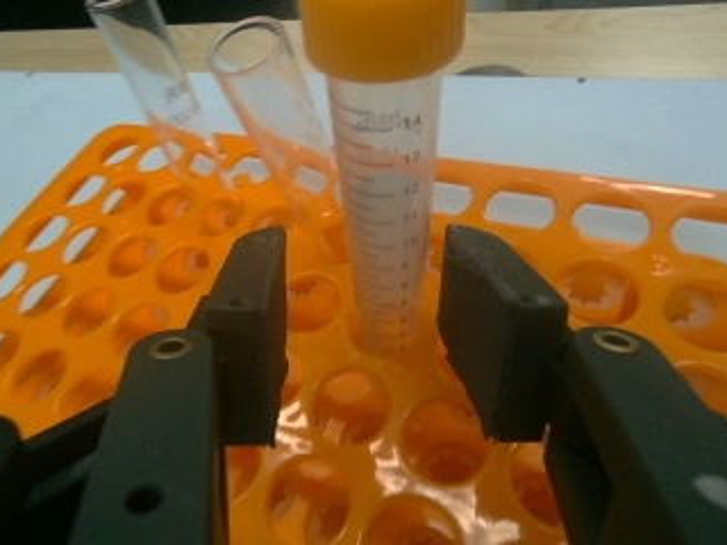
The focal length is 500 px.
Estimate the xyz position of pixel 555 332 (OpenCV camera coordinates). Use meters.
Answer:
(0.028, 0.009, 0.074)

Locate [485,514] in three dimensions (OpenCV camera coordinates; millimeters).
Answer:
(23, 47, 97)

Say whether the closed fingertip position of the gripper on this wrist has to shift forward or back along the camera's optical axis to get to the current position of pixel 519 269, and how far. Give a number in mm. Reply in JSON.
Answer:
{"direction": "back", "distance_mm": 30}

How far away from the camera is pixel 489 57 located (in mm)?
305

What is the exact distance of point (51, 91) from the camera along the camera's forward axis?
0.348m

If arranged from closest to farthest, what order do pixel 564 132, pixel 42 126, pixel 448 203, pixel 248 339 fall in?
1. pixel 248 339
2. pixel 448 203
3. pixel 564 132
4. pixel 42 126

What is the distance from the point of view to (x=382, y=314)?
0.110 meters

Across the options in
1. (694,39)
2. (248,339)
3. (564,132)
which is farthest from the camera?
(694,39)

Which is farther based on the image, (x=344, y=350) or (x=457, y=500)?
(x=344, y=350)

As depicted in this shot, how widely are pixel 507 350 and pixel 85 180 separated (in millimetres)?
180

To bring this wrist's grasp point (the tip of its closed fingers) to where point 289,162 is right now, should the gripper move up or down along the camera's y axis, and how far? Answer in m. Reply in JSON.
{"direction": "up", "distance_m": 0.031}

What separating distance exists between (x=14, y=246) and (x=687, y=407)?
20.0 cm

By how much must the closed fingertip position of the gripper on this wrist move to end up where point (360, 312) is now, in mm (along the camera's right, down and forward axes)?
(-2, 3, 3)

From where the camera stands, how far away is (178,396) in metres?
0.059

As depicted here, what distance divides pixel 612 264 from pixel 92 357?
0.141 meters

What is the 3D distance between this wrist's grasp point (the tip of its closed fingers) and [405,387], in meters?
0.022

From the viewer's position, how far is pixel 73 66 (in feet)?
1.349

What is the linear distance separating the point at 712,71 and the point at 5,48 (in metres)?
0.589

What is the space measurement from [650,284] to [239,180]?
0.126m

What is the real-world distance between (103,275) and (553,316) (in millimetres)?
137

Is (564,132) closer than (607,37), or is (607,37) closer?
(564,132)

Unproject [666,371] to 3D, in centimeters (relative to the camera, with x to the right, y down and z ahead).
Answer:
(3.9, 1.3, 6.7)

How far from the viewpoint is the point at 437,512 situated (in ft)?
0.323

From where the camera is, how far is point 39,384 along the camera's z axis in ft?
0.446

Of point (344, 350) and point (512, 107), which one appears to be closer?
point (344, 350)

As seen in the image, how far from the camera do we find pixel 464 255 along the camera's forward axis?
0.089 meters

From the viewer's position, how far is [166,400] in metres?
0.059
